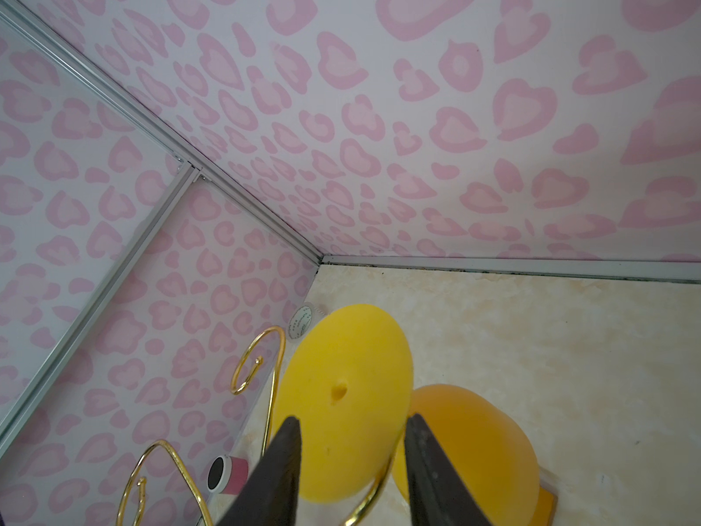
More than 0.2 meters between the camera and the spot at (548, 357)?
yes

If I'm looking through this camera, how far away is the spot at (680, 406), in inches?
That's 11.2 inches.

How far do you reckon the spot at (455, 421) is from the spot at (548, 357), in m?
Close to 0.281 meters.

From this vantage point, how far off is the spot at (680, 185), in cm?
Estimated at 28.3 centimeters.

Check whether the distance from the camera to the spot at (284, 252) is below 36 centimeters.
no

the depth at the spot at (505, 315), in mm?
Roughly 436 millimeters.

